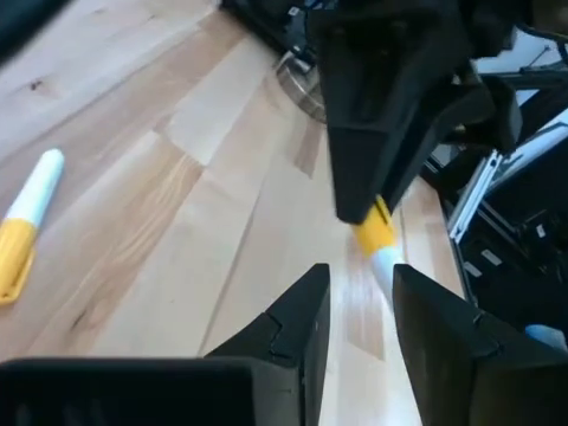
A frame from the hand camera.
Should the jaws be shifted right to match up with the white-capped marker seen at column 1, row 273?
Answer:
no
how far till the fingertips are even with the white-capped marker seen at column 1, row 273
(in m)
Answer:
0.030
